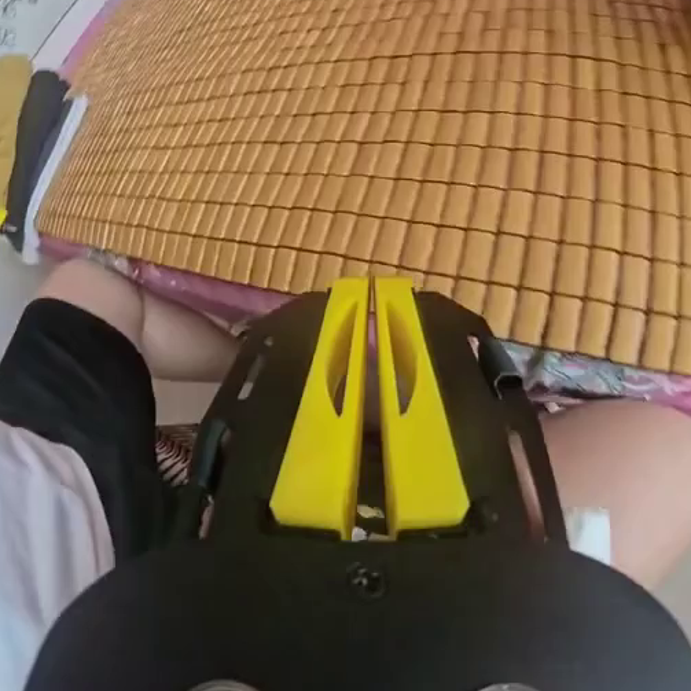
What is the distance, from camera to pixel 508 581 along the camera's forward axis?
47 millimetres

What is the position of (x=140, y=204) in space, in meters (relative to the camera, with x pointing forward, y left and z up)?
(0.410, 0.253, 0.162)

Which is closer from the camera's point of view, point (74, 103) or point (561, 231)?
point (561, 231)

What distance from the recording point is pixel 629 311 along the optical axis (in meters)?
0.206

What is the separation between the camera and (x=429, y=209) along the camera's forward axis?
0.268m

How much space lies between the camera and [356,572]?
51 mm

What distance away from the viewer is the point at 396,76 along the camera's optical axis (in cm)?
29.8

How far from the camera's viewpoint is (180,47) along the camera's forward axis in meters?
0.472

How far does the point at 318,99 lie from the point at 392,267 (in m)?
0.204

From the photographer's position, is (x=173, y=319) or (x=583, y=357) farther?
(x=173, y=319)

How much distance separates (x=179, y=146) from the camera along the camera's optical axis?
406 millimetres

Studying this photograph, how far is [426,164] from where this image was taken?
0.902ft

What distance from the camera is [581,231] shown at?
22.2cm

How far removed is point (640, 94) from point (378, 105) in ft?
0.763

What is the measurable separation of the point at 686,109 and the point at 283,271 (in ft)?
1.199

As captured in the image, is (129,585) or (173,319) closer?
(129,585)

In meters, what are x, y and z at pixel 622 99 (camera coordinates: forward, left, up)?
(0.213, -0.222, 0.187)

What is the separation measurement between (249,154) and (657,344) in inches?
15.36

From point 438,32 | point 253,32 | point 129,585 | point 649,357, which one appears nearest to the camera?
point 129,585

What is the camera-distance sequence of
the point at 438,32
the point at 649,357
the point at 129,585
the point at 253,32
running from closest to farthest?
1. the point at 129,585
2. the point at 649,357
3. the point at 438,32
4. the point at 253,32

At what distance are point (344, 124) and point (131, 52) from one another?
2.035ft

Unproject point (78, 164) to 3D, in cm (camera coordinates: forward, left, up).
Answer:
(52.9, 47.2, 29.1)

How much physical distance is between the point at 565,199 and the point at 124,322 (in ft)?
1.644
